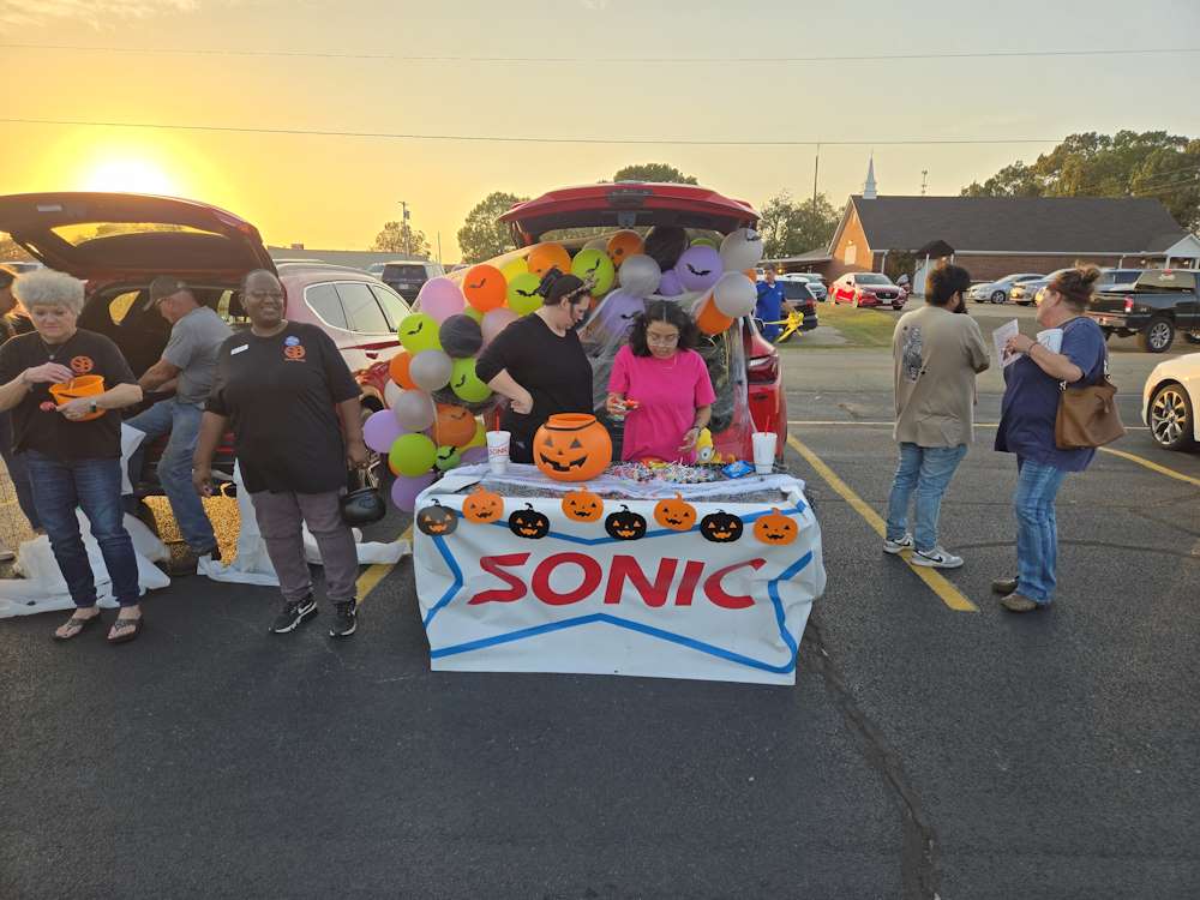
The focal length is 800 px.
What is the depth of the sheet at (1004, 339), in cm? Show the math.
Edge pixels: (1003, 324), (1007, 364)
Physical span parallel to the image plane: about 19.8 cm
Span in pixels = sqrt((1007 - 1003)^2 + (364 - 324)^2) = 40 px
Distance from the camera = focal length * physical span / span in pixels = 800 * 19.8 / 40 = 396.0 cm
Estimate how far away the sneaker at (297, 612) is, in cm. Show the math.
Edge pixels: (270, 631), (314, 600)
Physical span parallel to the image plane: about 25.4 cm
Span in pixels = sqrt((314 - 270)^2 + (631 - 600)^2) = 54 px
Distance from the camera = focal length * physical span / span in pixels = 800 * 25.4 / 54 = 376.3 cm
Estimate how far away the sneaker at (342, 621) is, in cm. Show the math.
Edge pixels: (348, 600), (342, 639)
Physical span parallel to the image plane: about 18.5 cm
Span in pixels = sqrt((348 - 342)^2 + (639 - 600)^2) = 39 px
Distance from the camera = focal length * physical span / span in pixels = 800 * 18.5 / 39 = 379.5 cm
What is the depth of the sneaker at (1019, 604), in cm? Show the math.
Edge pixels: (1000, 599), (1043, 606)
Physical span parallel to the image plane: about 21.2 cm
Span in pixels = sqrt((1043 - 1000)^2 + (606 - 599)^2) = 44 px
Distance from the camera = focal length * physical span / span in pixels = 800 * 21.2 / 44 = 385.5 cm
